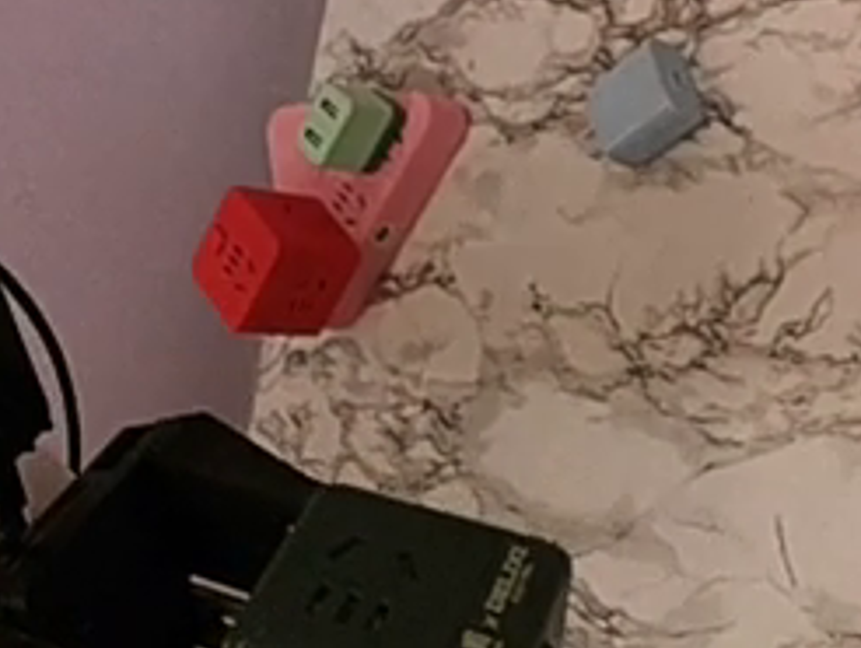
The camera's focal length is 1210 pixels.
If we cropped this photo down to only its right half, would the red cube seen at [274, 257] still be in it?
no
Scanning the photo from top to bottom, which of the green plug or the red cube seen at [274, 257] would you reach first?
the green plug
